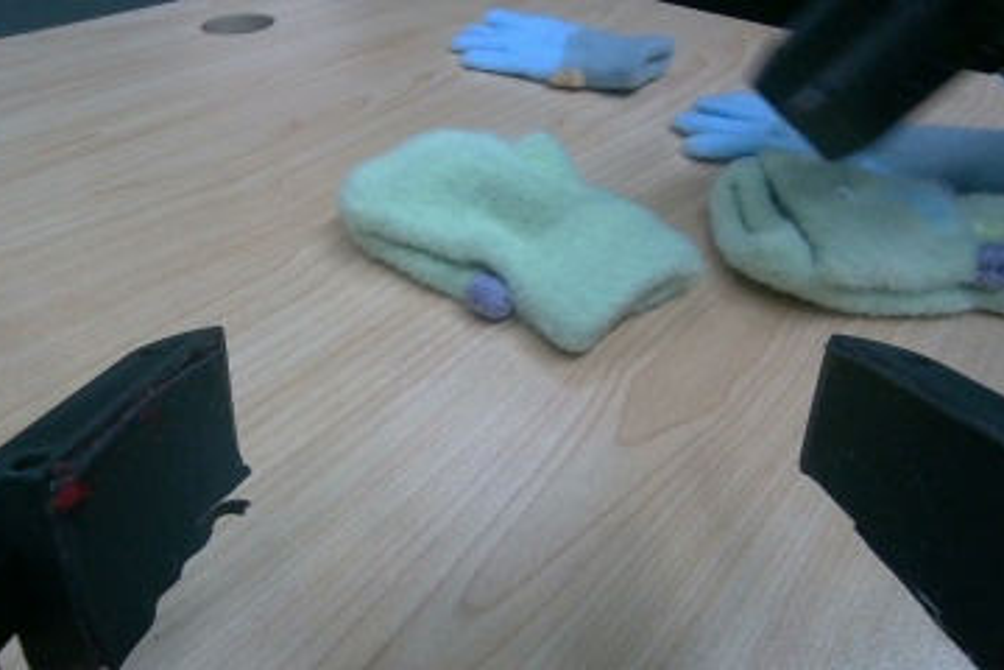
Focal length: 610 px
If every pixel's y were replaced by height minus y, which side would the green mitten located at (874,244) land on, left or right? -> right
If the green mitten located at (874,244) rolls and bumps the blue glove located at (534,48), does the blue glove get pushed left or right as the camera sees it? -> left
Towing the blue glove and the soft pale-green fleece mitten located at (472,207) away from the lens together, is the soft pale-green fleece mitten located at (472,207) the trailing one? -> yes
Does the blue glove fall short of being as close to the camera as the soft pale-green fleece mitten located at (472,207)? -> yes
